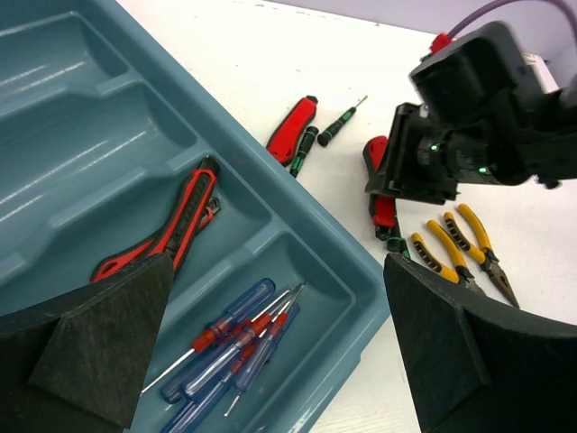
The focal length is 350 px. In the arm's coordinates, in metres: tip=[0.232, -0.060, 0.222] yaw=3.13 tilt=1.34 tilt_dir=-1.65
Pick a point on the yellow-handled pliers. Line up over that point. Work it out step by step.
Yellow-handled pliers: at (483, 254)
Where the gripper would land: (222, 331)
Offset right in the picture: about 0.352 m
Offset up in the picture: about 0.118 m
Picture right, in the arm's axes = (cos(yaw), sin(yaw)) = (cos(3.13), sin(3.13)) = (-1.000, 0.012)
Picture up, in the arm's axes = (-sin(yaw), cos(yaw)) = (-0.012, -1.000)
Move = offset right * picture right + offset up * picture up = 0.352 * (-1.000, 0.012) + 0.118 * (-0.012, -1.000) = (-0.353, -0.114) m
Goal = tip + move = (0.232, -0.060) + (-0.353, -0.114) = (-0.121, -0.174) m
Length of the move = sqrt((-0.353)^2 + (-0.114)^2) = 0.371 m
Lined up before the move (within 0.02 m)? 0.371 >= 0.02, so no
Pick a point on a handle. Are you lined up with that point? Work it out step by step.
Handle: at (283, 142)
Where the gripper would land: (222, 331)
Offset right in the picture: about 0.060 m
Offset up in the picture: about 0.242 m
Picture right, in the arm's axes = (cos(yaw), sin(yaw)) = (cos(3.13), sin(3.13)) = (-1.000, 0.012)
Picture up, in the arm's axes = (-sin(yaw), cos(yaw)) = (-0.012, -1.000)
Move = offset right * picture right + offset up * picture up = 0.060 * (-1.000, 0.012) + 0.242 * (-0.012, -1.000) = (-0.063, -0.241) m
Goal = tip + move = (0.232, -0.060) + (-0.063, -0.241) = (0.169, -0.301) m
Length of the move = sqrt((-0.063)^2 + (-0.241)^2) = 0.249 m
Lined up (within 0.02 m)? 0.249 >= 0.02, so no
